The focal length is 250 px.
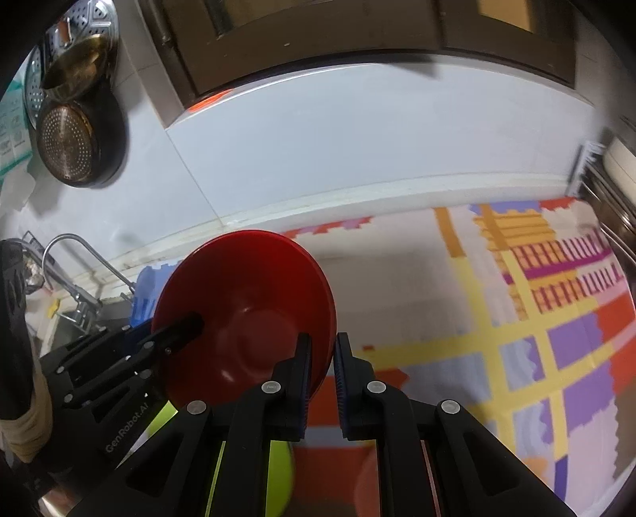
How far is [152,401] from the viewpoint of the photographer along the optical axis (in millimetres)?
80

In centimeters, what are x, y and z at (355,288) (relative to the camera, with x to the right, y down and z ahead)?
(4.4, 1.9, 31.7)

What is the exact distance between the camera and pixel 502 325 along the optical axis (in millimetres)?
238

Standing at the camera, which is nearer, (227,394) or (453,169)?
(227,394)

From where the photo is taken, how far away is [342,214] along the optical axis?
0.370 meters

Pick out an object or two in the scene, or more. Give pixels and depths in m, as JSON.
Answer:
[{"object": "patterned mat", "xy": [517, 318], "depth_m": 0.236}]

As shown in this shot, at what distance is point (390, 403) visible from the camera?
0.068m

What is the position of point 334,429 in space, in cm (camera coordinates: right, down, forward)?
(1.4, 16.5, 22.2)

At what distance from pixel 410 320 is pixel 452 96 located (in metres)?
0.298

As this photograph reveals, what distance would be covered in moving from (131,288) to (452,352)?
543mm

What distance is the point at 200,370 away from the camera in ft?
0.456

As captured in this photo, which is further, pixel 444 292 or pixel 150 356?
pixel 444 292

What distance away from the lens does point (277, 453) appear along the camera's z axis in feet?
0.646

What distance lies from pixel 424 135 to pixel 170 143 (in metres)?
0.353

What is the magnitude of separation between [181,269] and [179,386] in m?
0.076

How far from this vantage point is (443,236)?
1.081ft

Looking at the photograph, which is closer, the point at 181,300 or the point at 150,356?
the point at 150,356

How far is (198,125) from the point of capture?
24.7 centimetres
